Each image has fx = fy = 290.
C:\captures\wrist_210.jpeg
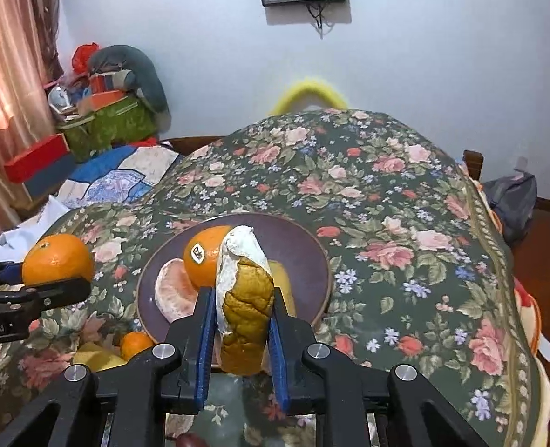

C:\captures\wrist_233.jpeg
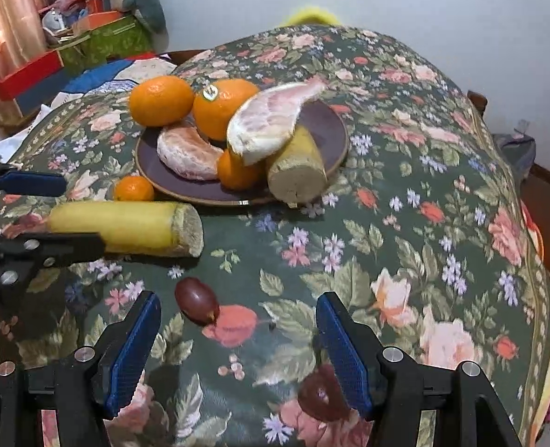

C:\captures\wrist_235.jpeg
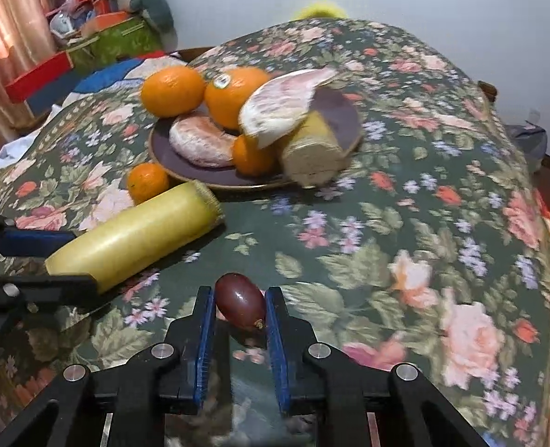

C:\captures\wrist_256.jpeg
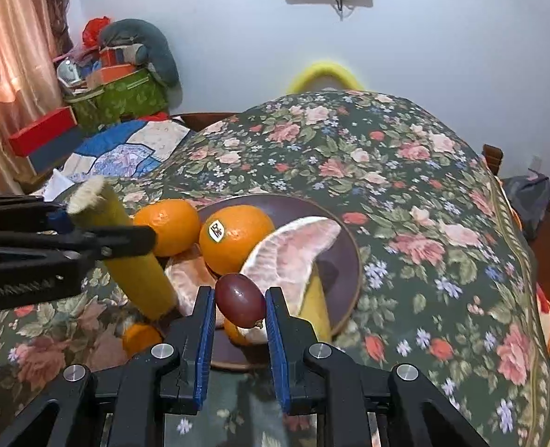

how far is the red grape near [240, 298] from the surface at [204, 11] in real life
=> 1.635 m.
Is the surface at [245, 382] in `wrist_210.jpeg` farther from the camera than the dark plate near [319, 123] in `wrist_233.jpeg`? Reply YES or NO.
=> NO.
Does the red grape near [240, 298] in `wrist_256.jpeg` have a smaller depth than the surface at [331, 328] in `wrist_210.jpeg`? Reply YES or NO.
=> YES.
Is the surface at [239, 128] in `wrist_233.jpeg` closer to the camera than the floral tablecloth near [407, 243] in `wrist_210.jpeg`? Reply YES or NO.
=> YES.
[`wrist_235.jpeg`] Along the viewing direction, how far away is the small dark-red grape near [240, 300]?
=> 0.108 m.
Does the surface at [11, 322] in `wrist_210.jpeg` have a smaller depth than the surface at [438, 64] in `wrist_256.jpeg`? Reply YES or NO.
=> YES.
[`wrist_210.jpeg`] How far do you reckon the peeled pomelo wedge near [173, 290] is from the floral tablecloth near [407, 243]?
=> 0.269 m.
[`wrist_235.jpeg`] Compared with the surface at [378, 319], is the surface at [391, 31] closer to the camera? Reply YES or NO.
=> NO.
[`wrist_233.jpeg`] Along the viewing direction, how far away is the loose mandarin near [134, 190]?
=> 0.186 m.
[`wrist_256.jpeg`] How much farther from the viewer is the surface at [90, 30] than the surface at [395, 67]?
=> 0.186 m.
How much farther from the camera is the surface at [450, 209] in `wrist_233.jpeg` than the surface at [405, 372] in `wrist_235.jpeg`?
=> 0.149 m.
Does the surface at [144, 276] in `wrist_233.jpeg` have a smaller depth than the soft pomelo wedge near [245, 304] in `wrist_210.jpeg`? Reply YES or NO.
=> NO.
